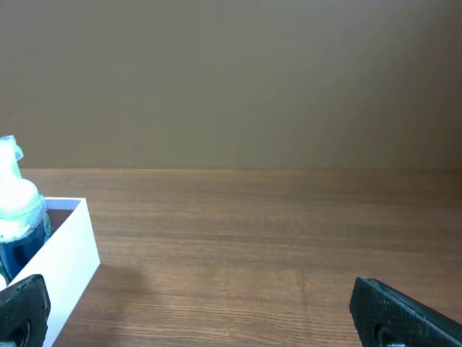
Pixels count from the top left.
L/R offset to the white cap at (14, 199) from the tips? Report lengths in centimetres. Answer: Best guess: 18 centimetres to the left.
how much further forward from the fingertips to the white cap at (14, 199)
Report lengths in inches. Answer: 7 inches in the pointing direction.
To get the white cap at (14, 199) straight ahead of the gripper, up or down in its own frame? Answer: Shift down.
